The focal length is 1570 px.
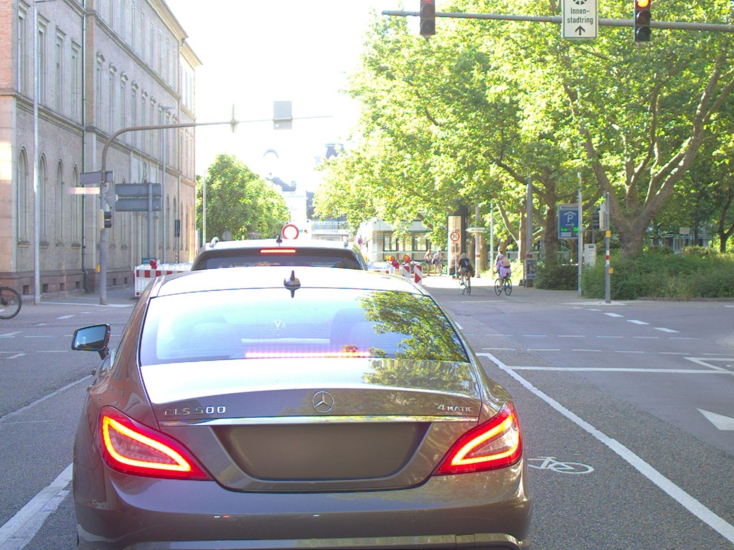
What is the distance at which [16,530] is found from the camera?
8.75m

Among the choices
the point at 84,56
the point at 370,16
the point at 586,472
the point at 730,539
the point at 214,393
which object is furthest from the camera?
the point at 370,16

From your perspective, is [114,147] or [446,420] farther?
[114,147]

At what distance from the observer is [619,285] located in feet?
171

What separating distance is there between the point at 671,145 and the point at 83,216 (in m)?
20.5

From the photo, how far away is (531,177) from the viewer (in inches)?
2772

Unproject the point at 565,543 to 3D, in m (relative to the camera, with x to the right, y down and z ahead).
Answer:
(1.05, 1.41, 8.32)

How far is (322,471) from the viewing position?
567cm

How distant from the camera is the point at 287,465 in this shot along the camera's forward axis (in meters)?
5.69

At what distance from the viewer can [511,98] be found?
56.7 m

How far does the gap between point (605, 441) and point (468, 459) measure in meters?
7.19

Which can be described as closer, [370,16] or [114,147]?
[114,147]

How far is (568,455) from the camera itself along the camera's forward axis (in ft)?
39.1

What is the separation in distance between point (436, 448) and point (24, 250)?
39.8 m

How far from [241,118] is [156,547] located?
4267cm

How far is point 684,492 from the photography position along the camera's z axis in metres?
10.1

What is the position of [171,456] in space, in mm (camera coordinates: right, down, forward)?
(-710, 654, 5696)

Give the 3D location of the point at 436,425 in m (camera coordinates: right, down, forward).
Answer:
(0.25, 0.55, 5.73)

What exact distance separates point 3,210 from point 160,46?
29501 millimetres

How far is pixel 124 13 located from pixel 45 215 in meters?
16.2

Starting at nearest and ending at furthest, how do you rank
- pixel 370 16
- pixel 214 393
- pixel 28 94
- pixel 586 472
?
pixel 214 393 → pixel 586 472 → pixel 28 94 → pixel 370 16

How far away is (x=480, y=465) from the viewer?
229 inches

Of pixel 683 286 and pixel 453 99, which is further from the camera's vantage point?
pixel 453 99
